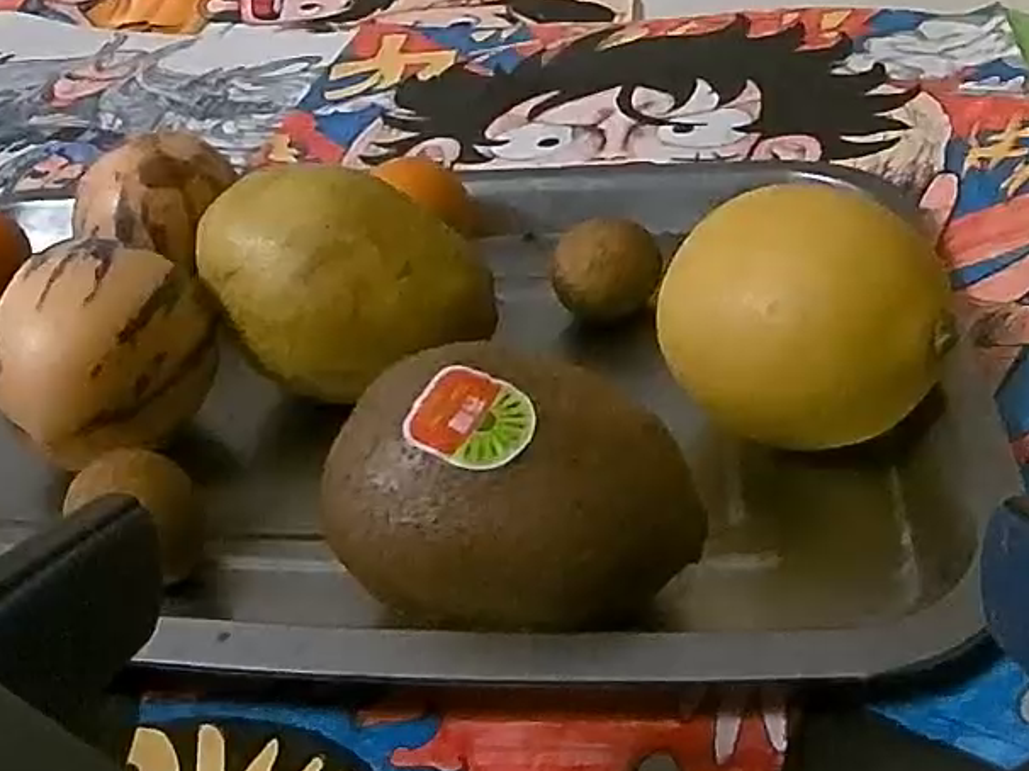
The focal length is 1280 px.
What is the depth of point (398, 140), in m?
0.439
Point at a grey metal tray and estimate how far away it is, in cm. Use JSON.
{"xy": [861, 545], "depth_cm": 23.5}
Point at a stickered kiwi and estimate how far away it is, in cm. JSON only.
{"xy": [510, 484], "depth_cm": 20.2}
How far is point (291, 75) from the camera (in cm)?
50.4
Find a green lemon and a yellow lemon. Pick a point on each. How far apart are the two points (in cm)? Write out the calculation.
Green lemon: pixel (337, 279), depth ≈ 27.3 cm
Yellow lemon: pixel (802, 313), depth ≈ 24.3 cm
Gap in the image plane ≈ 9.6 cm
Depth gap = 27.3 - 24.3 = 3.0 cm
Straight-line distance = sqrt(gap in the image plane^2 + depth gap^2) = sqrt(9.6^2 + 3.0^2) = 10.1 cm
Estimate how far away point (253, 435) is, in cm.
28.4
